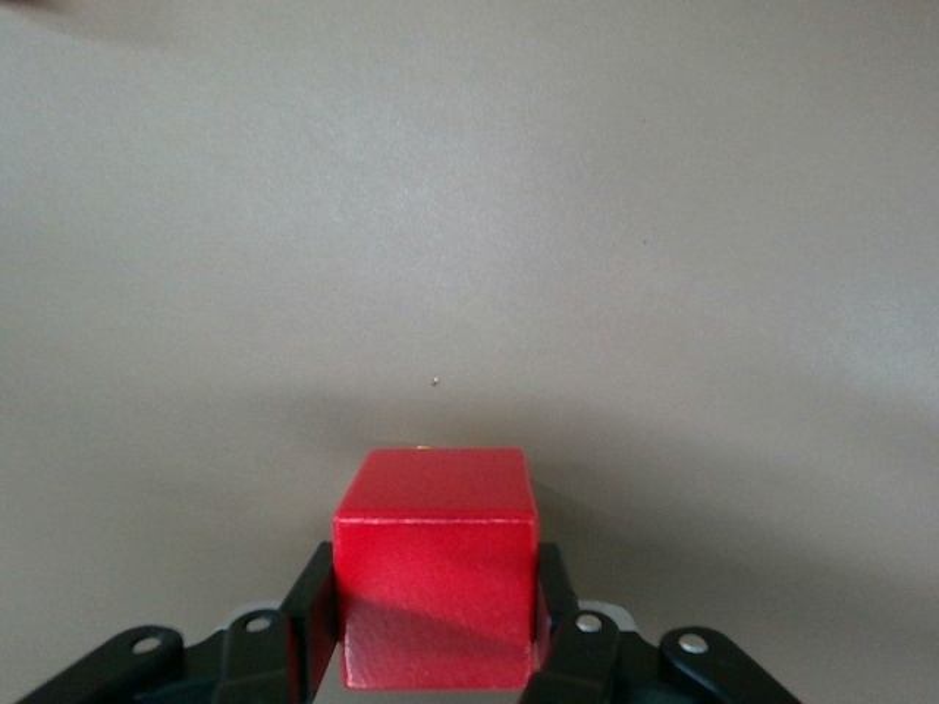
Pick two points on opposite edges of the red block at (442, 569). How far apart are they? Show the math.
Actual size ≈ 4.8 cm
Opposite edges: (335, 569), (536, 569)
Apparent size = 536 − 335 = 201 px
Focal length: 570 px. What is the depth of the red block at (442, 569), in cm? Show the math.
Depth = focal length × actual size ÷ apparent size = 570 × 4.8 ÷ 201 = 13.6 cm
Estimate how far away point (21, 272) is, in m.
0.261
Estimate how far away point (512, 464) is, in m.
0.169
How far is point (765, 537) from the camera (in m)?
0.271
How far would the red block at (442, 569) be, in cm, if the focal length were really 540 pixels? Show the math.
Depth = focal length × actual size ÷ apparent size = 540 × 4.8 ÷ 201 = 12.9 cm
